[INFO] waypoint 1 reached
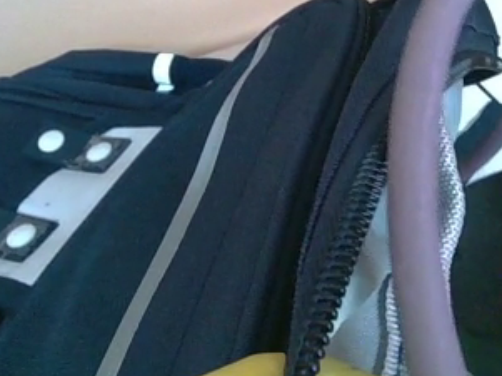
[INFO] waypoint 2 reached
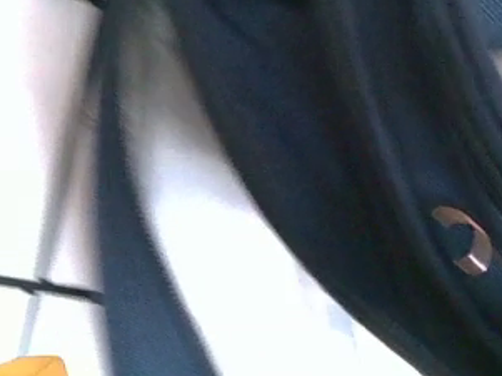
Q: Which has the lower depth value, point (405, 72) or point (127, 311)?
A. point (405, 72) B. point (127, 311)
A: A
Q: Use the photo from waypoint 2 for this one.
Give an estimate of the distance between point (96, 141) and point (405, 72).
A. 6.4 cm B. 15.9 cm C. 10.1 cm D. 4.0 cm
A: C
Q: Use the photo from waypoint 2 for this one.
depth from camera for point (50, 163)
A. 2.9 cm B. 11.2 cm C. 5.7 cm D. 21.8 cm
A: D
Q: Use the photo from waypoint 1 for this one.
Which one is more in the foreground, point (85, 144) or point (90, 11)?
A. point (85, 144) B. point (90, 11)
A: A
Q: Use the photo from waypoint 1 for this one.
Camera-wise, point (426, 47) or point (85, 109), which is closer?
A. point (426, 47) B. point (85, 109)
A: A
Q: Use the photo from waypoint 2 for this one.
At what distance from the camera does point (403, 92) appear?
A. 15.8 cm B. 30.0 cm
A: A
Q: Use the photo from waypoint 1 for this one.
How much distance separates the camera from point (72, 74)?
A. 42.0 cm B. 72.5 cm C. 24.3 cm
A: A
